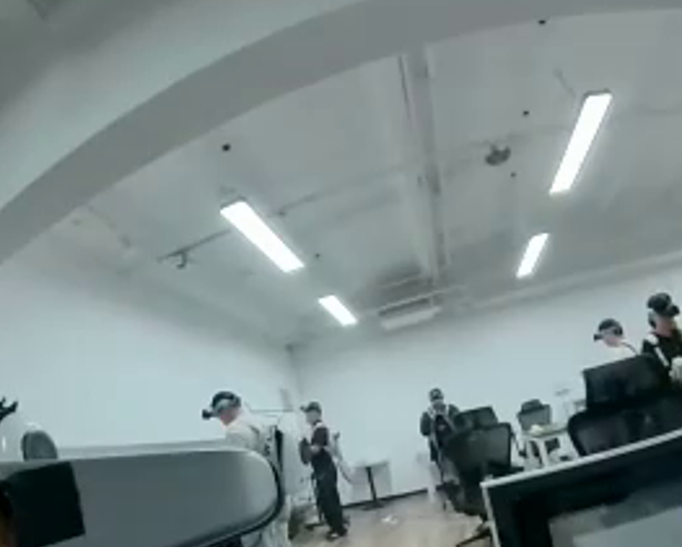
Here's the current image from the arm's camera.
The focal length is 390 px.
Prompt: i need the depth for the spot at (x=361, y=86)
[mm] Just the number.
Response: 2820

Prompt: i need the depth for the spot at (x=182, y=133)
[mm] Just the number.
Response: 1250

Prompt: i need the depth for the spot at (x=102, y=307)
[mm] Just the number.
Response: 3023

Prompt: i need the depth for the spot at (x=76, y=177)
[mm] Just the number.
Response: 1255

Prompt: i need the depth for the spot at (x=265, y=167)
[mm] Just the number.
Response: 3309

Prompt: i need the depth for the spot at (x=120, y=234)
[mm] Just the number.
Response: 3234

